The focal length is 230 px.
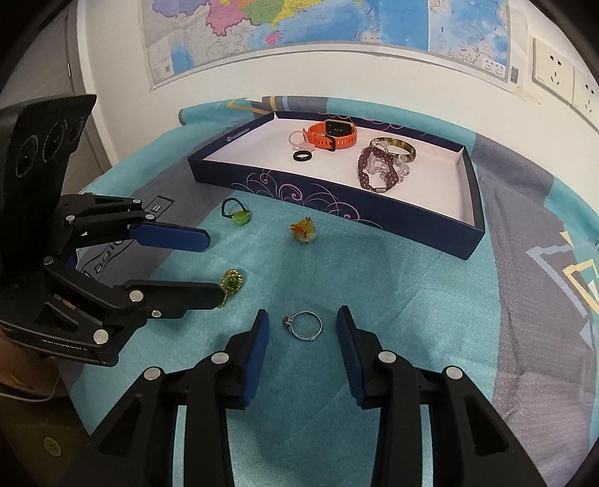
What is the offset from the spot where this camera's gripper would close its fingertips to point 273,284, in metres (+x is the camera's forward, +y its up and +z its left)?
(0.016, 0.020, 0.019)

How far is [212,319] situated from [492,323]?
183 millimetres

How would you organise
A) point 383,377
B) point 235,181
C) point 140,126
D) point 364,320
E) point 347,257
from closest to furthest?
point 383,377, point 364,320, point 347,257, point 235,181, point 140,126

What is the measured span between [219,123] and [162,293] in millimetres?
475

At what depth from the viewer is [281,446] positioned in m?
0.082

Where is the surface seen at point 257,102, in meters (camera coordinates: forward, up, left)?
(0.382, 0.316, 0.090)

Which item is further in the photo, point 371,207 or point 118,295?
point 371,207

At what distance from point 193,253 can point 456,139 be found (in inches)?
14.98

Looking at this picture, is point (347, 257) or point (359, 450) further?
point (347, 257)

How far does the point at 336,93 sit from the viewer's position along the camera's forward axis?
324mm

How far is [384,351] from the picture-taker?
0.257ft

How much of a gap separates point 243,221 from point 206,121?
452 millimetres

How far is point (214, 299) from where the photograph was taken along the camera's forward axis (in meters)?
0.118

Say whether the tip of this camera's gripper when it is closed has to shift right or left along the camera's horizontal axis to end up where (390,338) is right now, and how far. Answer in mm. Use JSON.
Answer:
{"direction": "right", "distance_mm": 48}

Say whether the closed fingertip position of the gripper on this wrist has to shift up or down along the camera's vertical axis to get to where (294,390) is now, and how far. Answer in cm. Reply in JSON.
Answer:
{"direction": "down", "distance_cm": 3.0}

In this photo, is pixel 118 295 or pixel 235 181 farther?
pixel 235 181

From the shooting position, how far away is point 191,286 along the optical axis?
0.351ft

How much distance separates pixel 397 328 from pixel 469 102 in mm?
358

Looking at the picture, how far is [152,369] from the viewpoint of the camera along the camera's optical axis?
0.063 meters

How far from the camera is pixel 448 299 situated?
0.125 metres

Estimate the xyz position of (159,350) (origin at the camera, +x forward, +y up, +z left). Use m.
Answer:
(0.116, -0.058, 0.089)

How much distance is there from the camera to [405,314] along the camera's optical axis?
123 millimetres

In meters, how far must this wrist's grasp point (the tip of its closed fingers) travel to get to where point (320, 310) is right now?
0.012

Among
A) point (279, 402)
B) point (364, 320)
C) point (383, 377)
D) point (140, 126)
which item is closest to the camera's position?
point (383, 377)

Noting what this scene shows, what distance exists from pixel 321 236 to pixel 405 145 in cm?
20.3

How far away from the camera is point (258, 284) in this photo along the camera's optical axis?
146mm

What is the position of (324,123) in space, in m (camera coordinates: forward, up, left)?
(0.283, 0.191, -0.032)
